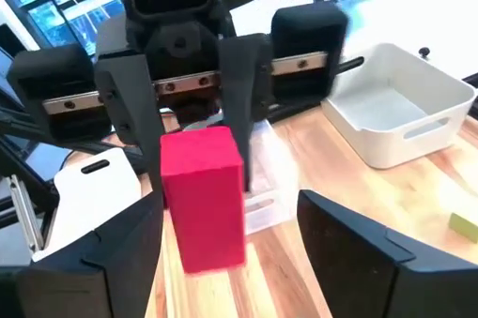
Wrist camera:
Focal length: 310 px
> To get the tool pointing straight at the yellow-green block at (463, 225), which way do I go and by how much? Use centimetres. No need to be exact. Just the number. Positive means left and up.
(-27, -14)
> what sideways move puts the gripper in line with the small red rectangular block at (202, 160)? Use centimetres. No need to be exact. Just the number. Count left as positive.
1
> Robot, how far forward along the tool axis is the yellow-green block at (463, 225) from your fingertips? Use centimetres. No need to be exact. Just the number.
18
